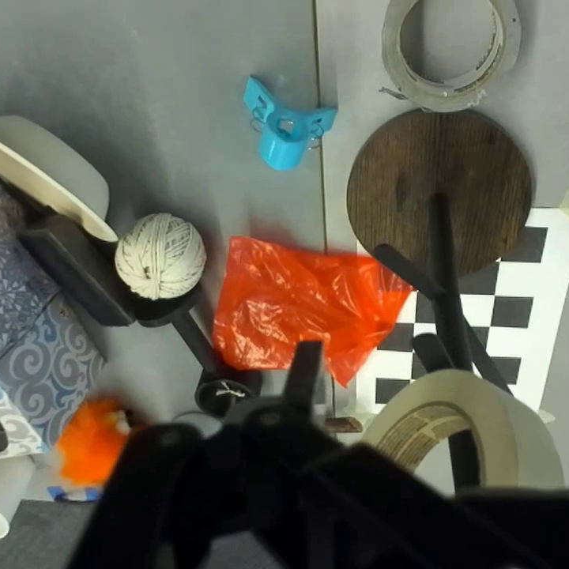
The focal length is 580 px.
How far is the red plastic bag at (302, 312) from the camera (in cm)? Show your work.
Actual size ≈ 18.4 cm
Opposite edges: (220, 299), (392, 327)
Size in pixels = √((392 − 220)² + (327 − 299)²) = 174 px
Depth = focal length × actual size / size in pixels = 580 × 18.4 / 174 = 61.3 cm
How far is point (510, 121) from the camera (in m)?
0.51
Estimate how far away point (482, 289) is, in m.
0.61
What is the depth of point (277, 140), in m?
0.41
